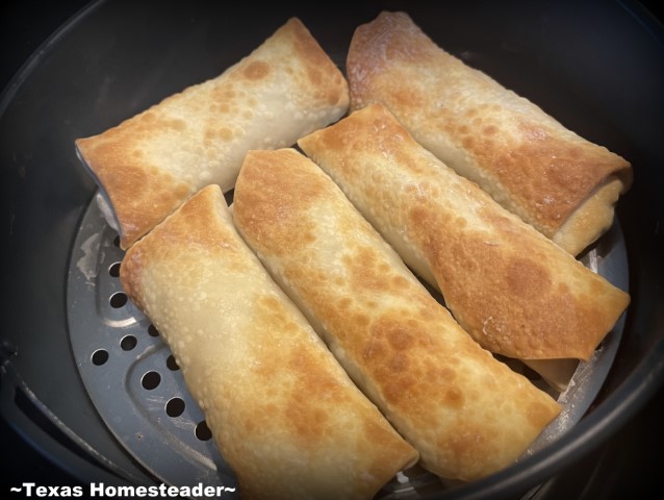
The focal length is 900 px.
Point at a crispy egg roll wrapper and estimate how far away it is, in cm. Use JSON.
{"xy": [386, 321], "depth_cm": 26.7}
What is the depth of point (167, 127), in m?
0.318
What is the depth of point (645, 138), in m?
0.307
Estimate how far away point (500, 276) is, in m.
0.275
